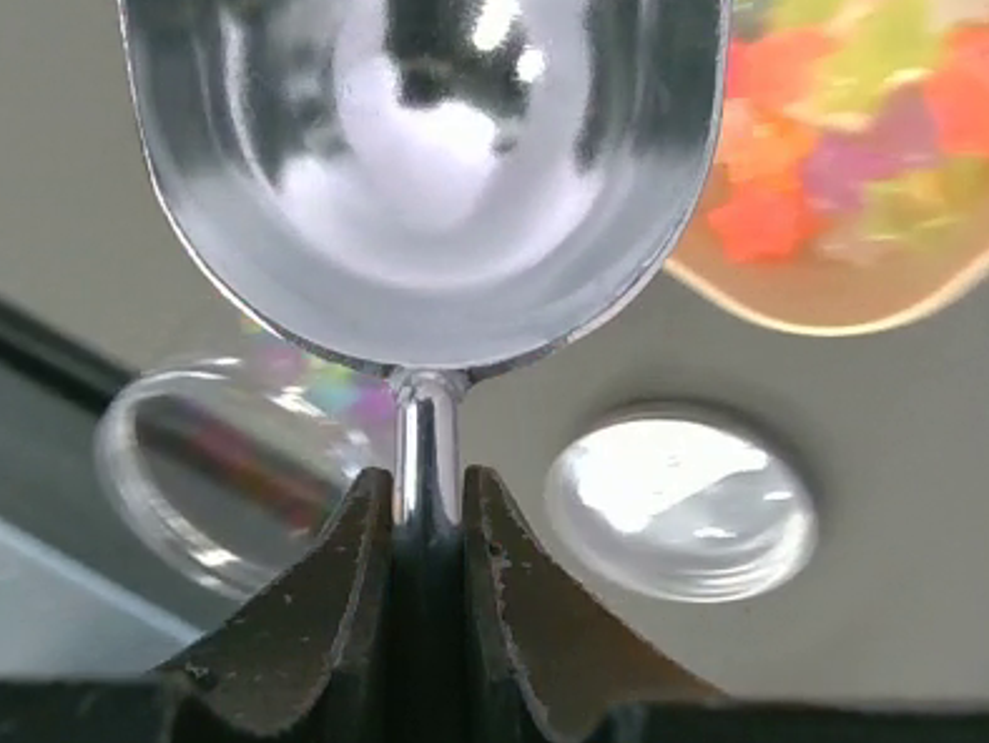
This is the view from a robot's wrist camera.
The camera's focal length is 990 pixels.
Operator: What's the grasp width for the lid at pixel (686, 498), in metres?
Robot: Approximately 0.095 metres
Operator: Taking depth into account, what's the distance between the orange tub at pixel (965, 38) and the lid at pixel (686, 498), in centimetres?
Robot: Approximately 18.0 centimetres
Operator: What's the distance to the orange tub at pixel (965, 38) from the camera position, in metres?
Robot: Approximately 0.212 metres
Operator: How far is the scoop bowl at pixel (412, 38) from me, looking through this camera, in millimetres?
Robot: Approximately 92 millimetres
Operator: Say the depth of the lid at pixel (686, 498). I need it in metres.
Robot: Approximately 0.343 metres
